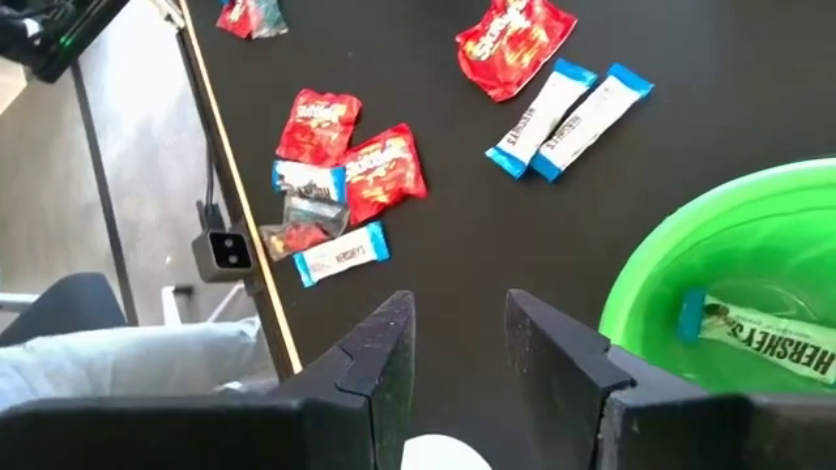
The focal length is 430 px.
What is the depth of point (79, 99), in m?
2.151
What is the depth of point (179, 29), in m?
0.528
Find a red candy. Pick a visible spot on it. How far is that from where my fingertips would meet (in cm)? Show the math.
Where the fingertips would meet: at (467, 307), depth ≈ 10.9 cm
Red candy: at (323, 112), depth ≈ 41.0 cm
Ahead = object depth - fingertip depth = 41.0 - 10.9 = 30.1 cm
Right of the fingertips ≈ -11.1 cm
Down from the fingertips ≈ -13.7 cm
Total distance = √(ahead² + right² + down²) = √(30.1² + (-11.1)² + (-13.7)²) = 34.9 cm
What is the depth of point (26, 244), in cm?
226.2
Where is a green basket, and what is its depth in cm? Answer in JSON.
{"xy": [753, 233], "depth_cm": 22.7}
